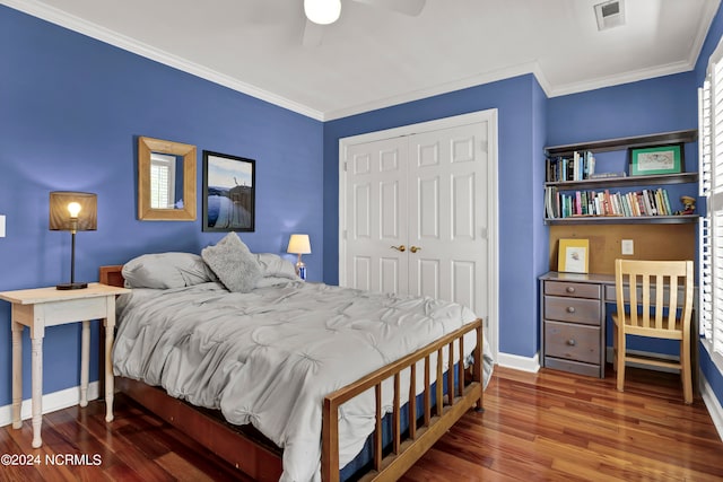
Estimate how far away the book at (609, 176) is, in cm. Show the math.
Edges: (588, 177), (625, 174)
Physical size ≈ 34.0 cm
Apparent size = √((625 − 588)² + (177 − 174)²) = 37 px
Focal length ≈ 380 px
Distance = focal length × physical size / apparent size = 380 × 34.0 / 37 = 349.2 cm
